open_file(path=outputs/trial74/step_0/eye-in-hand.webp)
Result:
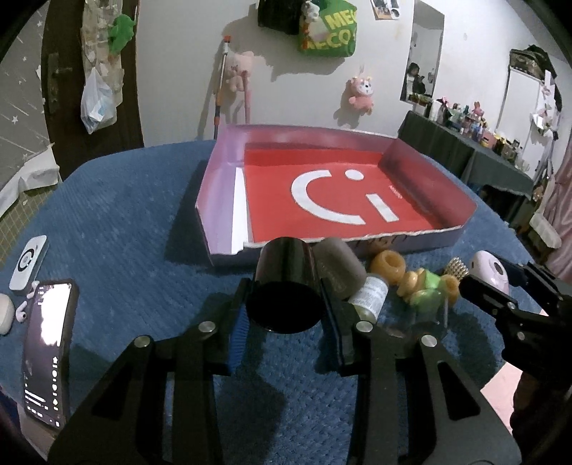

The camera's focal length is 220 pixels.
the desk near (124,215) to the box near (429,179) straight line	44.5 cm
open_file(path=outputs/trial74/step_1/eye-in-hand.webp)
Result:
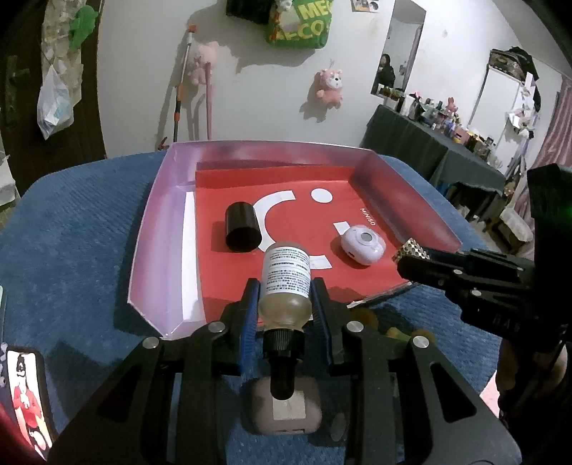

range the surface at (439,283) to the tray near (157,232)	23.5 cm
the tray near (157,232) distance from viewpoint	18.1 cm
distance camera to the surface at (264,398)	11.7 cm
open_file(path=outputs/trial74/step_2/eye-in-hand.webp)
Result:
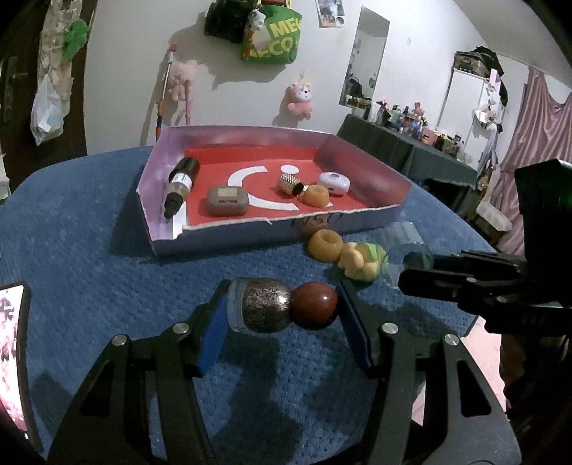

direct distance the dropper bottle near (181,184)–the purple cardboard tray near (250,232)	11.8 cm
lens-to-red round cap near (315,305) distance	9.9 cm
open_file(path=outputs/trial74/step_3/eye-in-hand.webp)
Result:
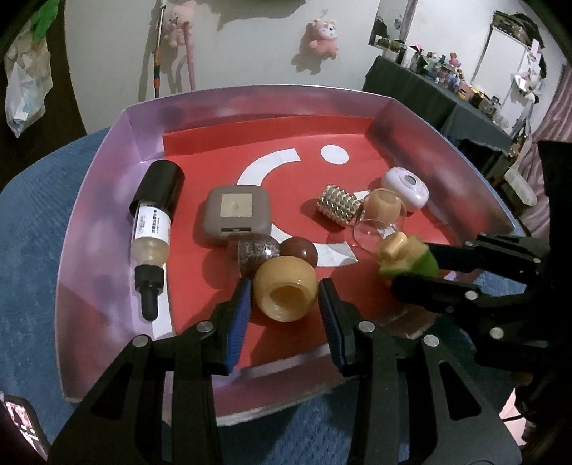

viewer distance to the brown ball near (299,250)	13.3 cm
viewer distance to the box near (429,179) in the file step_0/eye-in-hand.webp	28.6 cm
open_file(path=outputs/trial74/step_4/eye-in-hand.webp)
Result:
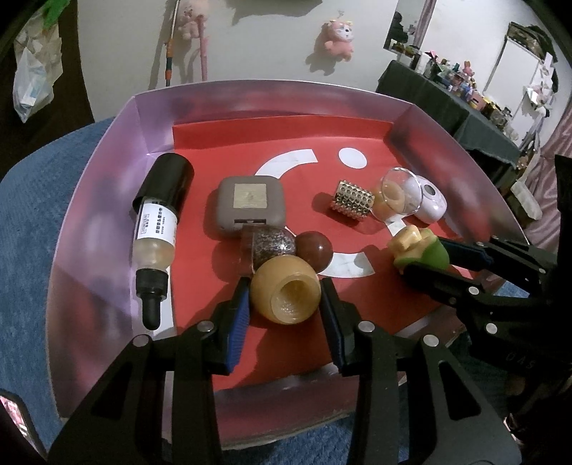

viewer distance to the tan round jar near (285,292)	10.8 cm
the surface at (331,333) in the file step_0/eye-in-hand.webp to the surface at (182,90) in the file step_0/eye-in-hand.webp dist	147.4 cm
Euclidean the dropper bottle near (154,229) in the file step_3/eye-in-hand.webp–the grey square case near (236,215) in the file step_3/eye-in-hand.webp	5.7 cm
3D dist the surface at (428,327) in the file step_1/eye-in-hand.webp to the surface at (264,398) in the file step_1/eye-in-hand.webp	18.9 cm
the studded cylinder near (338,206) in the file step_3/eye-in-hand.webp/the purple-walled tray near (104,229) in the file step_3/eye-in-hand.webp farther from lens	the studded cylinder
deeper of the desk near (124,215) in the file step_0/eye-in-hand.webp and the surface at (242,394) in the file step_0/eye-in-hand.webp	the desk near (124,215) in the file step_0/eye-in-hand.webp
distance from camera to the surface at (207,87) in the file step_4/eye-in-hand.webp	15.4 cm
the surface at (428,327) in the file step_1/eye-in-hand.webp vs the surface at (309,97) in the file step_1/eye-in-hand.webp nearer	the surface at (428,327) in the file step_1/eye-in-hand.webp
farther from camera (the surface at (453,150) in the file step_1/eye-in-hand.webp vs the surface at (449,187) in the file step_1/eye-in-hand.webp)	the surface at (449,187) in the file step_1/eye-in-hand.webp
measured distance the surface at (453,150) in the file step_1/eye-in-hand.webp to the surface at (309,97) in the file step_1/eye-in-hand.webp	90.3 cm
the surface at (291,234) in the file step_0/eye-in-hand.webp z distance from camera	23.4 cm
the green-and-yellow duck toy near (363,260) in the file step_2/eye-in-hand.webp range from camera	18.7 cm
